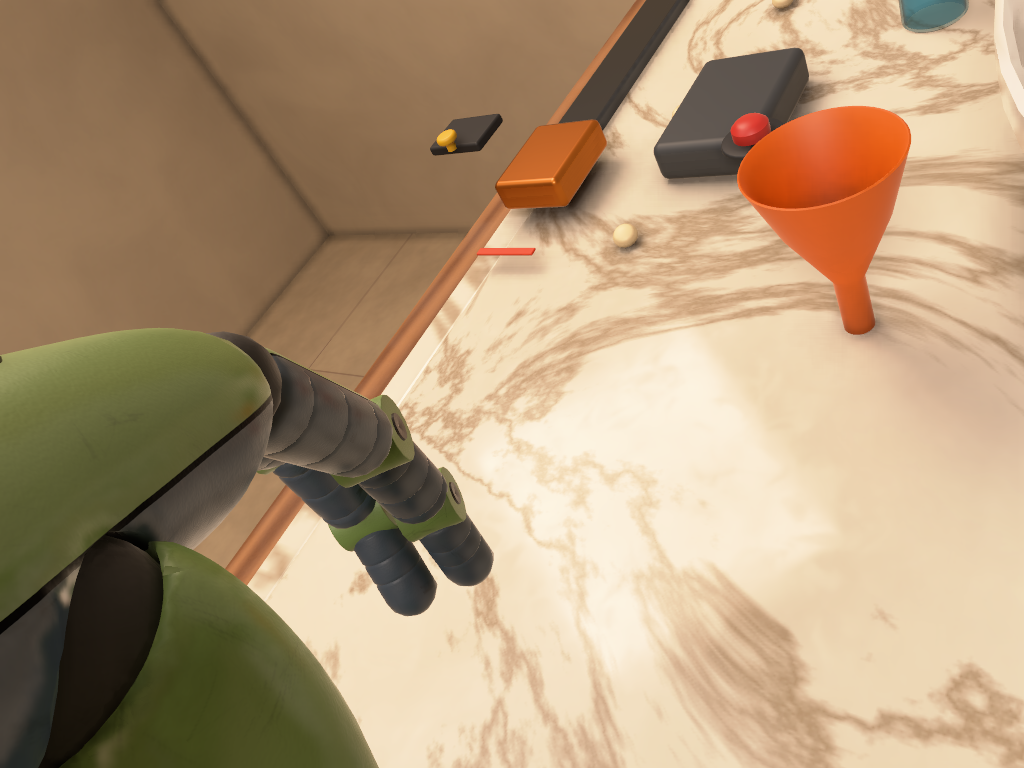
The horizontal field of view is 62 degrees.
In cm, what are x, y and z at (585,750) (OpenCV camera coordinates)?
(3.6, 17.9, 41.4)

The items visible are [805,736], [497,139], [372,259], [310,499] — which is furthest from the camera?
[372,259]

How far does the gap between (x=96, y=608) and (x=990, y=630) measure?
39.7 centimetres

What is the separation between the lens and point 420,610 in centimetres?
22.0

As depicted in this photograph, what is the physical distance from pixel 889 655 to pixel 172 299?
236.7 centimetres

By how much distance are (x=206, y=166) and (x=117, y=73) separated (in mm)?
331

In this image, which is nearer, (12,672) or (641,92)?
(12,672)

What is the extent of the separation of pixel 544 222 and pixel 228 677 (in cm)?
69.8

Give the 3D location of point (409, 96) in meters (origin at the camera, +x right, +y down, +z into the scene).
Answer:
(-0.258, -0.724, 2.134)

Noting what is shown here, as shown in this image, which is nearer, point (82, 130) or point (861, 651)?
point (861, 651)

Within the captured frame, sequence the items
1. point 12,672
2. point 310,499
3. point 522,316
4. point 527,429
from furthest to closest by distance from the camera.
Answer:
1. point 522,316
2. point 527,429
3. point 310,499
4. point 12,672

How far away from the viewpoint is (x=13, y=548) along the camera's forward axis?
6.5 cm

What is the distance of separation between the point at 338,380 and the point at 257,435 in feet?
7.12

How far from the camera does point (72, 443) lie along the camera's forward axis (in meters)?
0.08

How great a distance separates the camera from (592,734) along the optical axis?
1.371 ft

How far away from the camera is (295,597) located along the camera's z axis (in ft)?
1.88

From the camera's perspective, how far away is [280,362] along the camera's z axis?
5.39 inches

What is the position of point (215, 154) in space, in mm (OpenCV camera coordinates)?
(-870, -673, 2488)

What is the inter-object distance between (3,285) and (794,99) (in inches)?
79.74

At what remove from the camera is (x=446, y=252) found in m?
2.44

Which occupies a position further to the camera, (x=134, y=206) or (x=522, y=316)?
(x=134, y=206)

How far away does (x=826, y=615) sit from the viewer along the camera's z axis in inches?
16.02

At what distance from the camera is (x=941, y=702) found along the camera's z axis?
1.183ft
